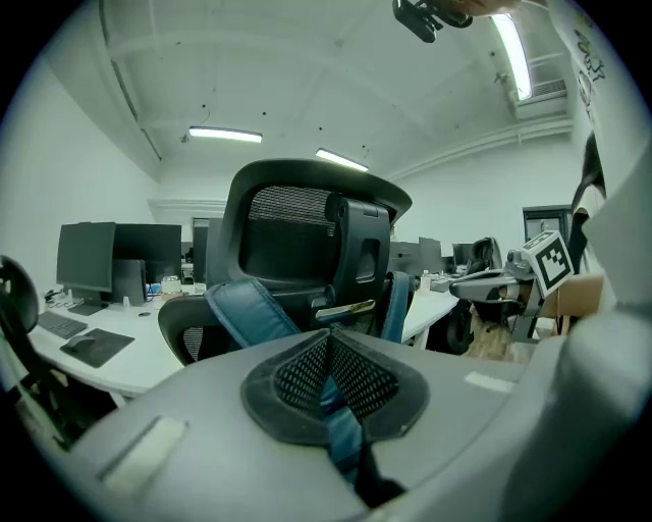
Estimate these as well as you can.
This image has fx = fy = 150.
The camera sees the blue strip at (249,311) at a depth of 0.154 metres.
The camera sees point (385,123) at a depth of 2.030 metres.
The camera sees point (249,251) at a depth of 0.198 metres.
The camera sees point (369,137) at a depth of 2.418 metres.
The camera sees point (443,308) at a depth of 0.702 metres.
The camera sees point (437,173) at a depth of 2.264 metres.
